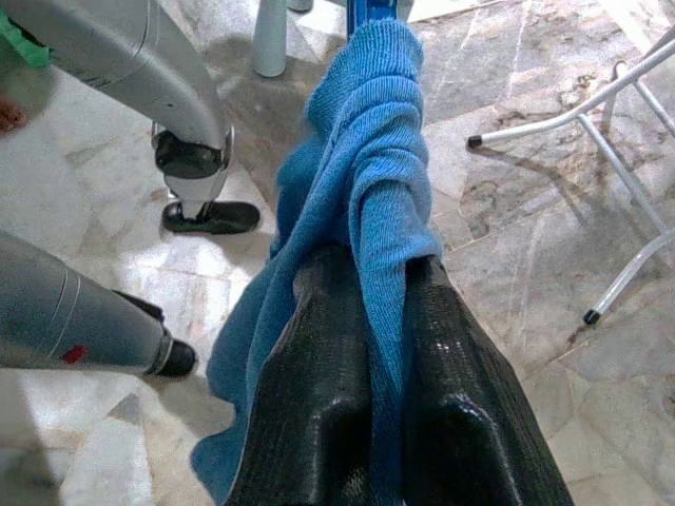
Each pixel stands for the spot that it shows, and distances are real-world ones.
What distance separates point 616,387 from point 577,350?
0.11 metres

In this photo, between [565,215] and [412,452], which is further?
[565,215]

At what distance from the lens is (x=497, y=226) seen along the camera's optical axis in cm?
96.7

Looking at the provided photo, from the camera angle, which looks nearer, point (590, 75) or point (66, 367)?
point (66, 367)

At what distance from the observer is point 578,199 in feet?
3.36

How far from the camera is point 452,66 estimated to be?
1.08 meters

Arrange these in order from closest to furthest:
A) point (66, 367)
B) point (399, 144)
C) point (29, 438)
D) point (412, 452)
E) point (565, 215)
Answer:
point (412, 452) < point (399, 144) < point (66, 367) < point (29, 438) < point (565, 215)

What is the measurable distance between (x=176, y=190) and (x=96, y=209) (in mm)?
359

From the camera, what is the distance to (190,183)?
0.55 m

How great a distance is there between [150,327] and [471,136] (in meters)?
0.84

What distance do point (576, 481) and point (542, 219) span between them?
1.786 ft

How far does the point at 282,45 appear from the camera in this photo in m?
0.94

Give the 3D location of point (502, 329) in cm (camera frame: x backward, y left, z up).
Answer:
(-89.8, -34.9, -16.9)

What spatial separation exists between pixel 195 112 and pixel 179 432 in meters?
0.56

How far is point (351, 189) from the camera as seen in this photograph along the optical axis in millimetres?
83

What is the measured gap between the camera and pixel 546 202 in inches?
39.68

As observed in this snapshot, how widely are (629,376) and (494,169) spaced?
0.54m

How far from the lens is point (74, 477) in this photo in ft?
2.25

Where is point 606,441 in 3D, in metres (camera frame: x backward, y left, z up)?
(-0.869, -0.551, -0.390)

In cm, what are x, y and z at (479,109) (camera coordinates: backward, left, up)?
(-105.4, -35.3, 34.5)

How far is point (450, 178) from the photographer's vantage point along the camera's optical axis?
3.221 feet

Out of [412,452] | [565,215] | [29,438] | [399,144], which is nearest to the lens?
[412,452]
